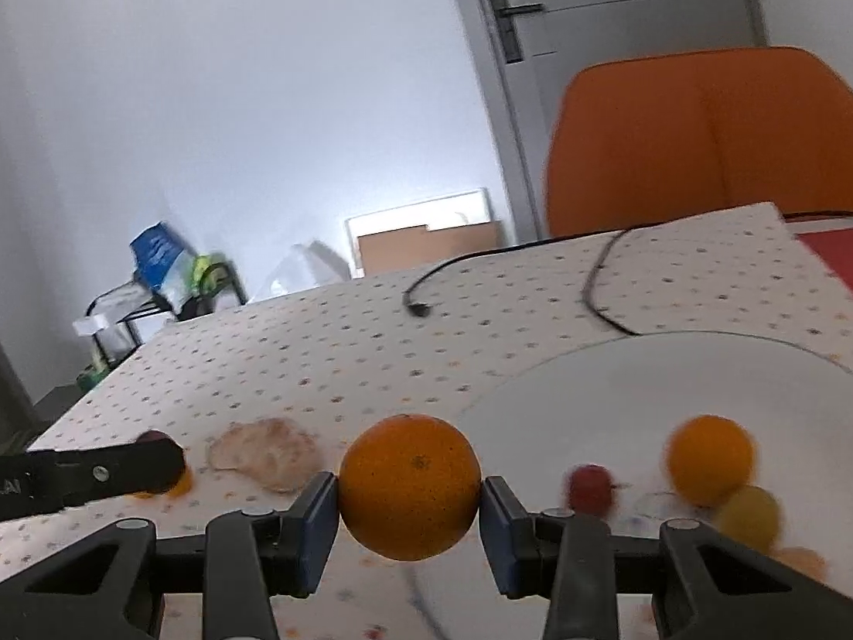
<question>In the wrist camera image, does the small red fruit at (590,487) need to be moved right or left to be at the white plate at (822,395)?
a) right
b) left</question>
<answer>a</answer>
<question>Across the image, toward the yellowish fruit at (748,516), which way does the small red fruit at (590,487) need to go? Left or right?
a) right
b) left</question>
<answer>a</answer>
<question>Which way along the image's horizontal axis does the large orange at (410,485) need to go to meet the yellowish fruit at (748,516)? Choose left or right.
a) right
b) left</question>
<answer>a</answer>
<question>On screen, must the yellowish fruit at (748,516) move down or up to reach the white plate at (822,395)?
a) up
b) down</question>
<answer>a</answer>
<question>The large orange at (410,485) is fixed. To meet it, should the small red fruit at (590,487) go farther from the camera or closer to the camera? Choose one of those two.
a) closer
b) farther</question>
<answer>a</answer>
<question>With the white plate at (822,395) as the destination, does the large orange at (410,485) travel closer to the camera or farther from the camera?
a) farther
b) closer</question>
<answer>a</answer>
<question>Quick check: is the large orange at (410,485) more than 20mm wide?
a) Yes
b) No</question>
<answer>a</answer>
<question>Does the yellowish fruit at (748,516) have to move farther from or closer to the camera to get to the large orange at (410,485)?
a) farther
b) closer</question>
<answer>b</answer>
